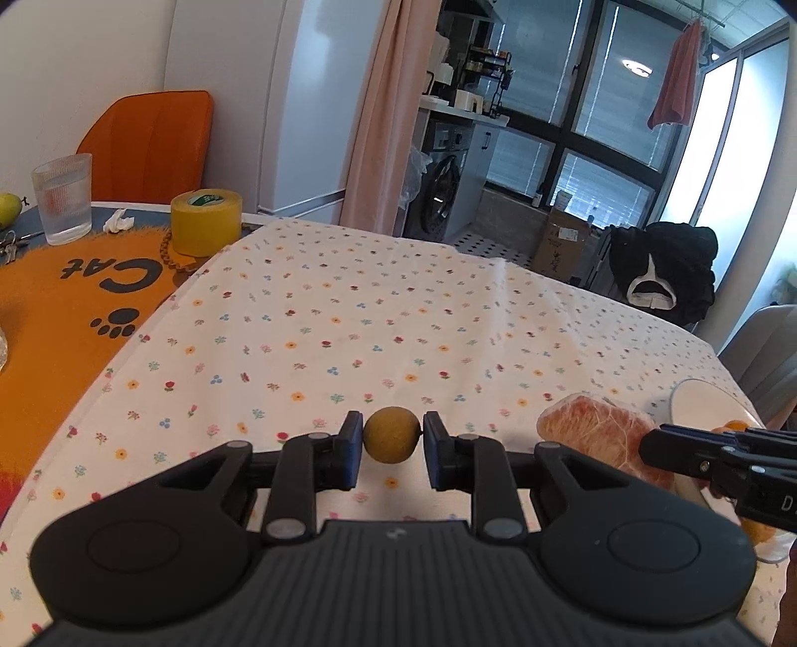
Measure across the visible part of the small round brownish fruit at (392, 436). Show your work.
True size ≈ 2.3 cm
Edges: (392, 406), (392, 464)
Size in the image = 464 - 406 = 58 px
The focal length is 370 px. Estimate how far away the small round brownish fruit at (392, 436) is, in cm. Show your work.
Depth = focal length · true size / size in the image = 370 · 2.3 / 58 = 14.7 cm
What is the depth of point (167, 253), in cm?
32.5
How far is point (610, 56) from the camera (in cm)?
169.5
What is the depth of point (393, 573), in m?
0.049
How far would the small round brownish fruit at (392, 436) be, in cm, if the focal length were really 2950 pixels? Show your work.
Depth = focal length · true size / size in the image = 2950 · 2.3 / 58 = 117.0 cm
